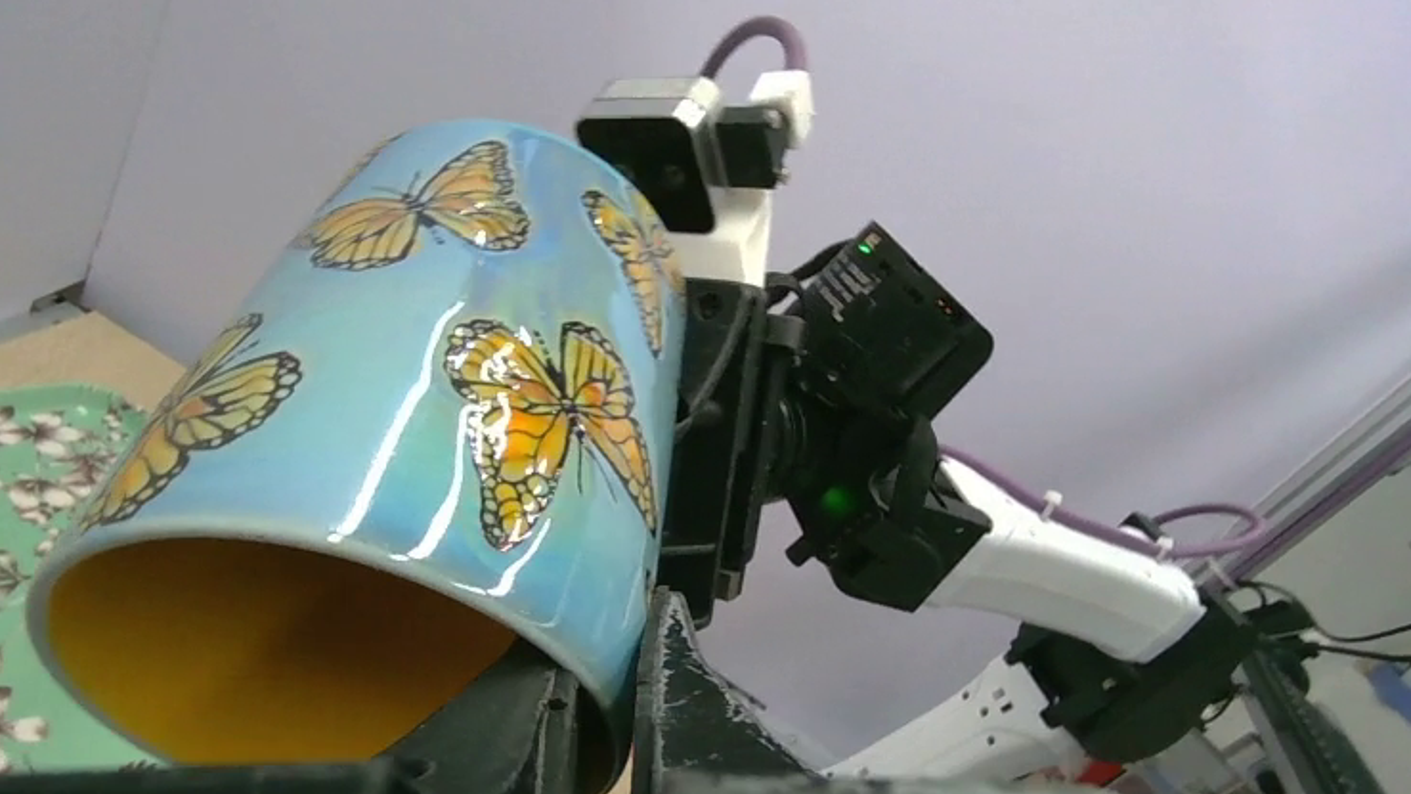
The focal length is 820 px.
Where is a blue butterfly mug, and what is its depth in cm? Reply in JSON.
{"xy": [373, 507], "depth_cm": 9.4}
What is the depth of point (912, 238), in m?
0.675
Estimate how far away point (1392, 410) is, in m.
0.642
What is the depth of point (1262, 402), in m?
0.681
